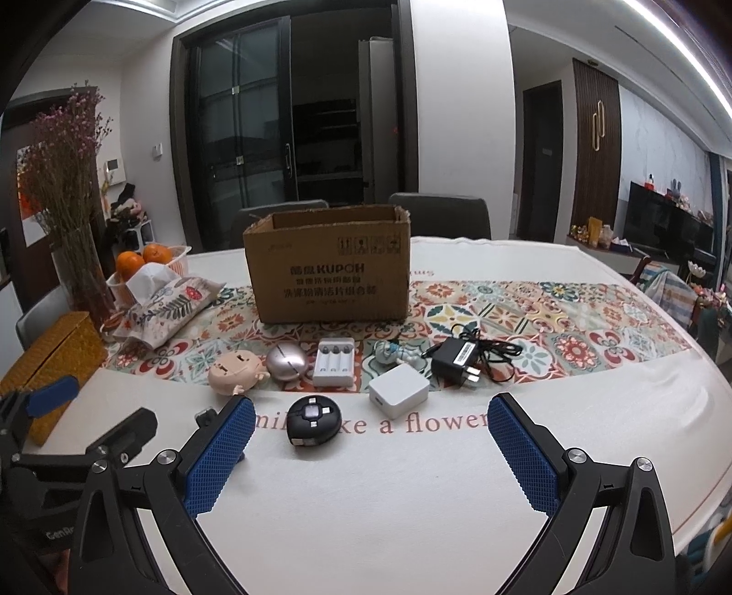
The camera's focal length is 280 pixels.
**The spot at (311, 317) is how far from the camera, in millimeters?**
413 millimeters.

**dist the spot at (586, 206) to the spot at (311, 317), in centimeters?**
298.0 centimeters.

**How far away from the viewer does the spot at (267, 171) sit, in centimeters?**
149.9 centimeters.

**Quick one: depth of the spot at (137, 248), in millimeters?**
1403 millimeters.

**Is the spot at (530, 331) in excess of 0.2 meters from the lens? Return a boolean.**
True

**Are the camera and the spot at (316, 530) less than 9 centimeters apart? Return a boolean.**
False

